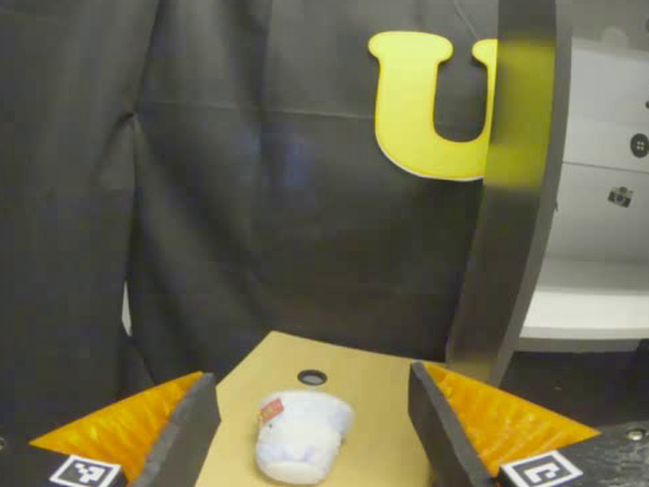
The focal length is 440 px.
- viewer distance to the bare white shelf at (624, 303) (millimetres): 527
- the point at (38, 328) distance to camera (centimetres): 90
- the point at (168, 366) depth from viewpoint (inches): 51
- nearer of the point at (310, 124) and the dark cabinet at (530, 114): dark cabinet at (530, 114)
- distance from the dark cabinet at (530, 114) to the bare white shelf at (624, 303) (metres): 0.36
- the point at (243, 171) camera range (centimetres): 105
